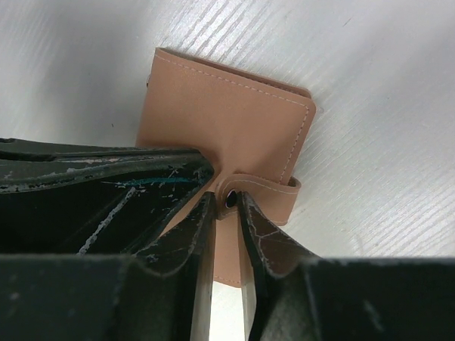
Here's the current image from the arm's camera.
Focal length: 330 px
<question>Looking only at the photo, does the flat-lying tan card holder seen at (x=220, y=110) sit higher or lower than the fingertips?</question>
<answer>higher</answer>
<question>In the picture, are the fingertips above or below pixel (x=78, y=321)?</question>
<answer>above</answer>
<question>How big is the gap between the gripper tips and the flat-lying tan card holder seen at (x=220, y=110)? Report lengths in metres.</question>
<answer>0.040</answer>
